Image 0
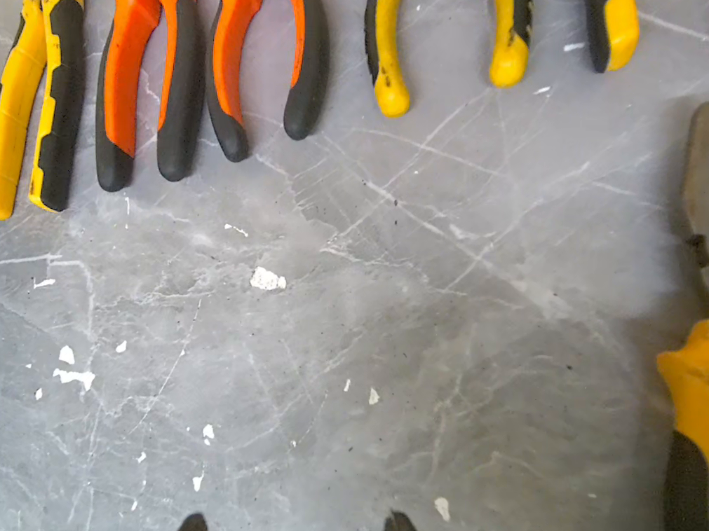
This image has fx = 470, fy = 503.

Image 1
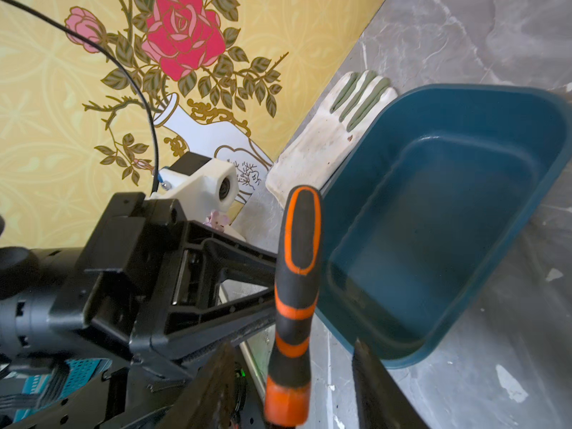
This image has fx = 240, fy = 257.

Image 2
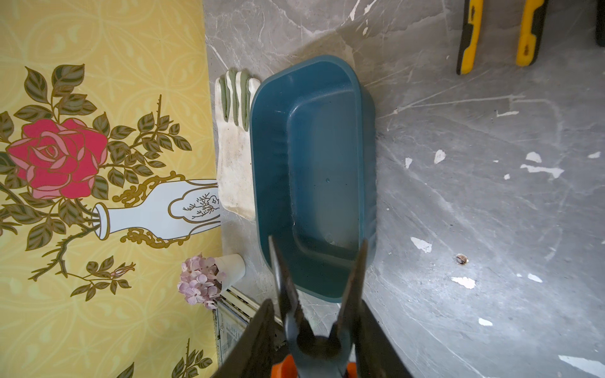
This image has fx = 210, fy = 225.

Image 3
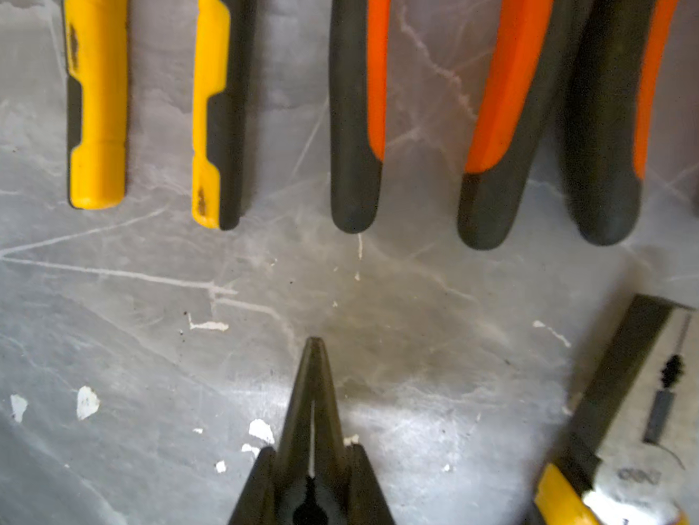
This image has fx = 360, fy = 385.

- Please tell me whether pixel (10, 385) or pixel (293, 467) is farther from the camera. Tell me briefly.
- Probably pixel (10, 385).
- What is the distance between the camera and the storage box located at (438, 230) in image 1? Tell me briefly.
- Maybe 24.7 centimetres.
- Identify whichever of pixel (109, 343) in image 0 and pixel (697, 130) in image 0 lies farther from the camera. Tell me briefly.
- Farther: pixel (109, 343) in image 0
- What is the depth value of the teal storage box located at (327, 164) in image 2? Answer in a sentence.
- The depth is 29.2 centimetres.
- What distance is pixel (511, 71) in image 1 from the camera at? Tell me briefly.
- Roughly 26.8 centimetres.
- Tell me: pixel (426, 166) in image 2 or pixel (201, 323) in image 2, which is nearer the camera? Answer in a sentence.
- I'd say pixel (426, 166) in image 2.
